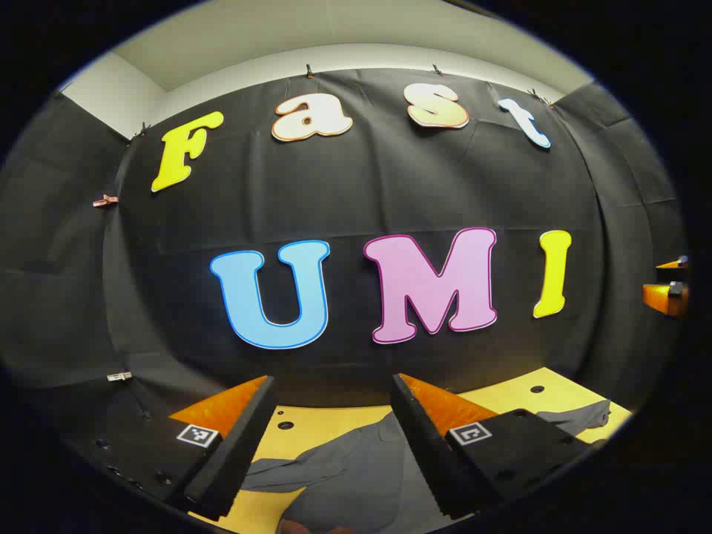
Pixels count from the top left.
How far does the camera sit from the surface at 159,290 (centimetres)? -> Around 55.9 cm.
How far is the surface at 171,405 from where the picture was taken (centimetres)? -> I'd estimate 50.7 cm.
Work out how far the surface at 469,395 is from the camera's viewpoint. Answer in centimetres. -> 63.9 cm from the camera.
